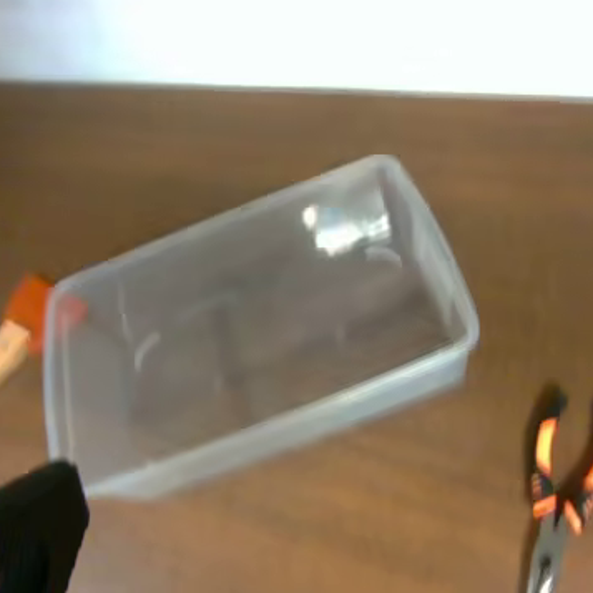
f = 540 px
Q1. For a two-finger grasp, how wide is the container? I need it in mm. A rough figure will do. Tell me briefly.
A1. To fit around the container, the fingers should spread 202 millimeters.

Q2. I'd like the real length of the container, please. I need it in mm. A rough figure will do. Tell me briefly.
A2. The span of the container along its longest direction is 320 millimeters.

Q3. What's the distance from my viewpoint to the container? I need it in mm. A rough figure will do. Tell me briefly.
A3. The container has a depth from the camera of 507 millimeters.

